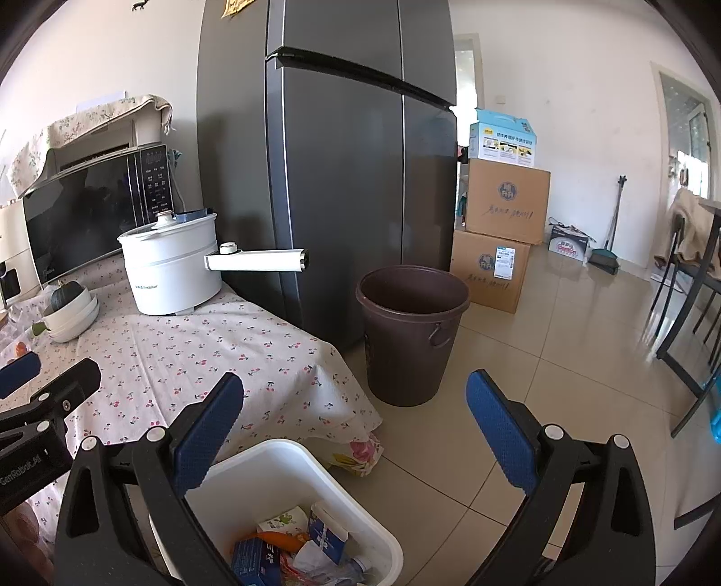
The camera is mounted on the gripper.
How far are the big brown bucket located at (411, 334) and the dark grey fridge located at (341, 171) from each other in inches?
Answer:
About 15.4 inches
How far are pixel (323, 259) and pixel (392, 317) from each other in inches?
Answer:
About 8.9 inches
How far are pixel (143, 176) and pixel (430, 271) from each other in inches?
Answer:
About 31.1 inches
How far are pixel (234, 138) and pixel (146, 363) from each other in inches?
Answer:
About 22.9 inches
